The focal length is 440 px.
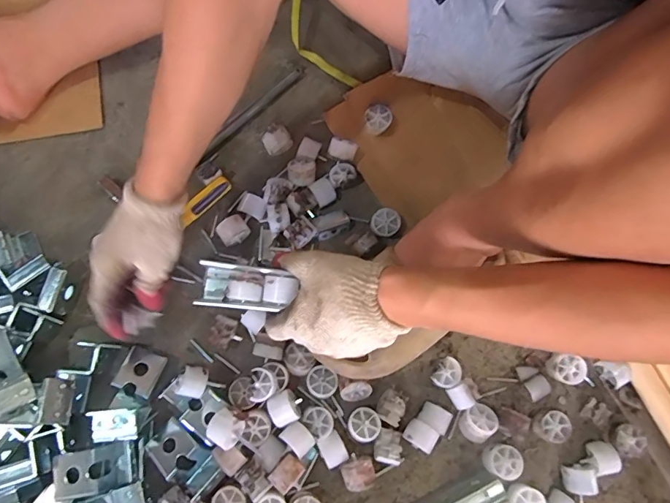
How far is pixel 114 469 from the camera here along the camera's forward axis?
46.4 centimetres

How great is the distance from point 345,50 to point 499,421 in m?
0.520

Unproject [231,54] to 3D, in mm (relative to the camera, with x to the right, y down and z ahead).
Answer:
(-86, -163, 357)

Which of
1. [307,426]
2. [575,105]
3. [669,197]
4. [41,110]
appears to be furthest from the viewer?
[41,110]

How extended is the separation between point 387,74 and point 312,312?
0.373 metres

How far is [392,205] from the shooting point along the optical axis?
58.0cm

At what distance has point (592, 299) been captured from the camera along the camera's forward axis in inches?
11.43

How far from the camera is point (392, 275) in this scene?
0.365 meters

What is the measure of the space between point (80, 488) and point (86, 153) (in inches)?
15.62

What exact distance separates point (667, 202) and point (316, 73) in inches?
19.54

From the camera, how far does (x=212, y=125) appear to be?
0.402 m

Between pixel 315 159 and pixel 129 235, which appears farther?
pixel 315 159

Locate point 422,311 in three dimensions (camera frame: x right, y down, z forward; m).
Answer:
(0.068, 0.047, 0.352)

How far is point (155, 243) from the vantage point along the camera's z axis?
16.33 inches

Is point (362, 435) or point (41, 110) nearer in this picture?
point (362, 435)

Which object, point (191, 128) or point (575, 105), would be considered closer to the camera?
point (575, 105)

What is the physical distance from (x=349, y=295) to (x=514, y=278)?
0.128 metres

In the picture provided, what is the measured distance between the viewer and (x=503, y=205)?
1.162ft

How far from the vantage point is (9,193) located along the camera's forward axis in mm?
532

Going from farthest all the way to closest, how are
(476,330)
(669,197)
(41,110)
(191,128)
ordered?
(41,110)
(191,128)
(476,330)
(669,197)

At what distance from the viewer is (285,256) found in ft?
1.458

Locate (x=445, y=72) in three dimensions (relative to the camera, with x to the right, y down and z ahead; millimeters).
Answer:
(128, -210, 527)

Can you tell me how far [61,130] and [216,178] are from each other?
0.224 m
